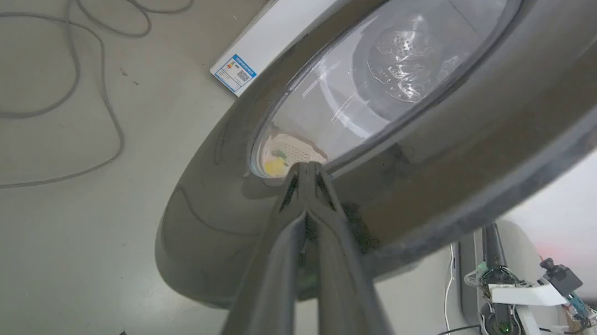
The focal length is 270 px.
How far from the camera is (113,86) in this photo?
0.556 metres

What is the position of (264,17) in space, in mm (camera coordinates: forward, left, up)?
(530, 69, 302)

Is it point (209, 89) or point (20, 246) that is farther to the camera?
point (209, 89)

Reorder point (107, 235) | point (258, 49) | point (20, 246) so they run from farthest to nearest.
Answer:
point (258, 49), point (107, 235), point (20, 246)

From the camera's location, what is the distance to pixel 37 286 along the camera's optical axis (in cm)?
42.4

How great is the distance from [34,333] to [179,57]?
0.590 meters

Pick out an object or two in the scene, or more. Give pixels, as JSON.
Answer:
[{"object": "grey cable", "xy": [103, 84]}]

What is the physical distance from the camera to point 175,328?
546 mm

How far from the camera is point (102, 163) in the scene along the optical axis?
0.518 meters

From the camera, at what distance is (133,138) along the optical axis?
0.563 metres

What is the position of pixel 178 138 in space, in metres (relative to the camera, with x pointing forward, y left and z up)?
(0.623, 0.273, 0.066)

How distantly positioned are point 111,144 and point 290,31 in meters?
0.416

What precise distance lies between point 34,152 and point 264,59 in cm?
45.5

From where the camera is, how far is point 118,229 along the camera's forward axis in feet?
1.686

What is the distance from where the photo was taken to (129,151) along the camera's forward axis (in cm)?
55.3

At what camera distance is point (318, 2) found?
46.7cm

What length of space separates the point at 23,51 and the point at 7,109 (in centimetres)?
11.5

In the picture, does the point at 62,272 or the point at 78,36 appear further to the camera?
the point at 78,36
